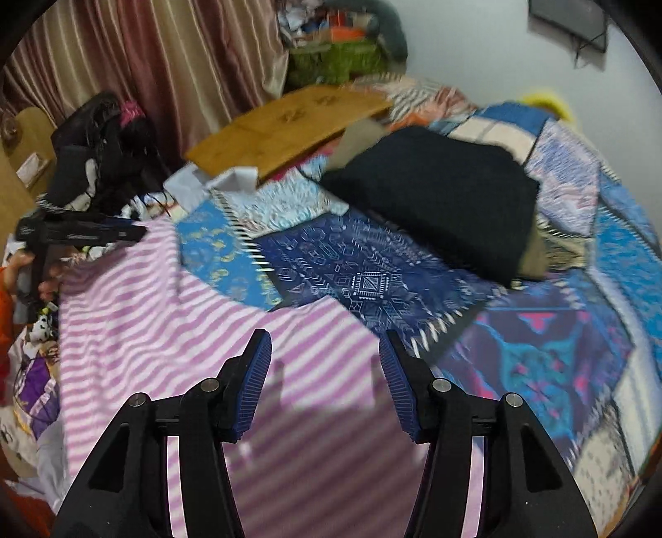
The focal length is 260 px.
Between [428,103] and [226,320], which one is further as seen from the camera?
[428,103]

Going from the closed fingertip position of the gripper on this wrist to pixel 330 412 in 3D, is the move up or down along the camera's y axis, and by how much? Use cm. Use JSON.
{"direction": "down", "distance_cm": 4.1}

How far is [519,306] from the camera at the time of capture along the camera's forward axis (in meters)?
0.17

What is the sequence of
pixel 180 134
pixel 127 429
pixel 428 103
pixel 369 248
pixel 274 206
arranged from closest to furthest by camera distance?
pixel 127 429 < pixel 369 248 < pixel 274 206 < pixel 428 103 < pixel 180 134

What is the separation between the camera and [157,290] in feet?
0.66

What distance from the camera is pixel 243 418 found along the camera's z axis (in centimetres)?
6.8

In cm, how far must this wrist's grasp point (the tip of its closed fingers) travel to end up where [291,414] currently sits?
4.8

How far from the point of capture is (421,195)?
249 mm

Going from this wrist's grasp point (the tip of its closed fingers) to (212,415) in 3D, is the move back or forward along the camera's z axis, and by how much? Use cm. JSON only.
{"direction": "back", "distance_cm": 6.5}

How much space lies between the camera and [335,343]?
0.16m

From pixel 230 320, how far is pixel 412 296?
6.05 inches

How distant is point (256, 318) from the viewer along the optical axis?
18.7cm

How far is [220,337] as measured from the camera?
17.9cm

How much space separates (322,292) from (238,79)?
1.54 meters

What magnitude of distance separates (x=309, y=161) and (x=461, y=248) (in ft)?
0.86

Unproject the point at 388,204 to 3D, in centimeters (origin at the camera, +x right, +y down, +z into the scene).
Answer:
(7.1, -7.7, 26.3)

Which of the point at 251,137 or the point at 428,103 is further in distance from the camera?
the point at 428,103

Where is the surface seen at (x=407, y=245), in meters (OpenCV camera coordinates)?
(0.089, -0.032, 0.258)

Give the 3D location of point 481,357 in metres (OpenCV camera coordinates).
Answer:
(0.118, 0.061, 0.158)

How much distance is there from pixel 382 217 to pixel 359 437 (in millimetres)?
227

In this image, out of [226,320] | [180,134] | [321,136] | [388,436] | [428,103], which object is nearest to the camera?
[388,436]

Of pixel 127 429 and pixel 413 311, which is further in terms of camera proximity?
pixel 413 311

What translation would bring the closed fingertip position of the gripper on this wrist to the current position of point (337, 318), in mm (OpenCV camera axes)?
(9, -7, 46)

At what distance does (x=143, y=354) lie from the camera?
0.543 ft

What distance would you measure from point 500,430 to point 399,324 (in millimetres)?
147

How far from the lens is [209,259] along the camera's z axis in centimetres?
23.8

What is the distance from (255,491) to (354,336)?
0.12m
